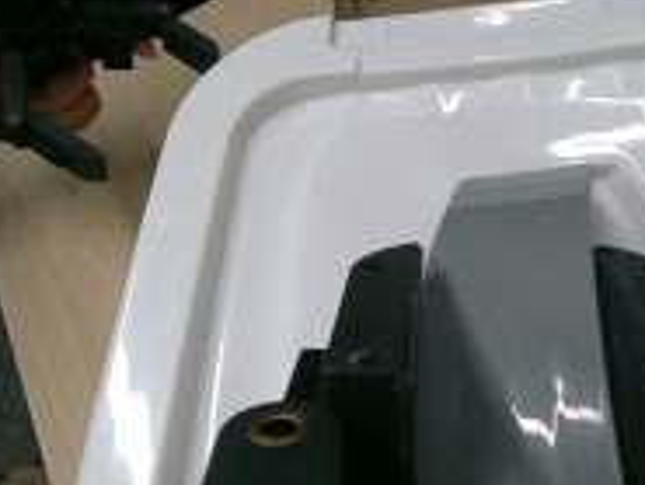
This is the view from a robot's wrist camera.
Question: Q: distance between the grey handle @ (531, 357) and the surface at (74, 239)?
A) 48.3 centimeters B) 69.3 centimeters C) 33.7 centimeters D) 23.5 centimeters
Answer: A

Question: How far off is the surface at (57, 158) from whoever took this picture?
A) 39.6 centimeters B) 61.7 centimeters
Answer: A

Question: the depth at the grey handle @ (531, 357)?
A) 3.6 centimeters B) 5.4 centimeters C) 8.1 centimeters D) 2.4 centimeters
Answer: C

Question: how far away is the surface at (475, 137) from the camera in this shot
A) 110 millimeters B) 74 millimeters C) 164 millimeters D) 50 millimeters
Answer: C

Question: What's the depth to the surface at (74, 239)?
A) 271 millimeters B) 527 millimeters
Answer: B

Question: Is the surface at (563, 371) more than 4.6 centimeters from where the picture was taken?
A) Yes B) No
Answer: A

